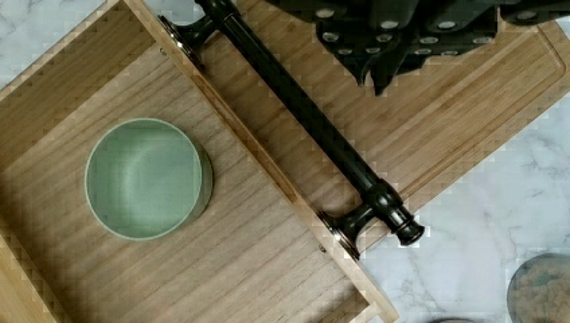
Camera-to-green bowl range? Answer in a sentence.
The camera sees the green bowl at a depth of 16.5 inches.

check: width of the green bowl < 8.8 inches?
yes

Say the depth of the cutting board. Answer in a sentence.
Seen from the camera, the cutting board lies at a depth of 16.6 inches.

